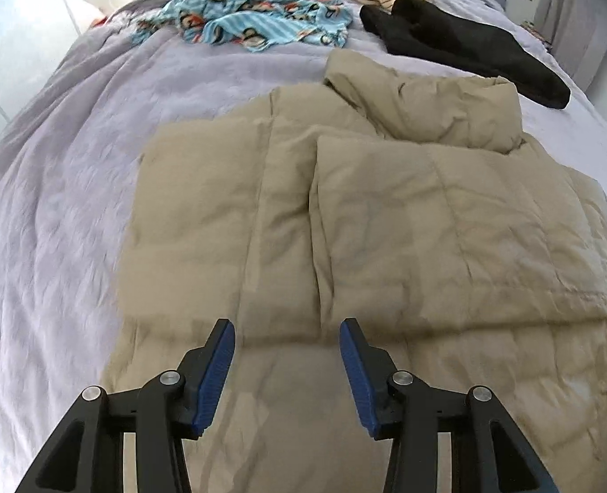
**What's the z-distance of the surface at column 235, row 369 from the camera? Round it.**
About 6 in.

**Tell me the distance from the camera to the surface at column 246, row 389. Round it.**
About 5 in.

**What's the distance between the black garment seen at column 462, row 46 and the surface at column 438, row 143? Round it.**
About 13 in.

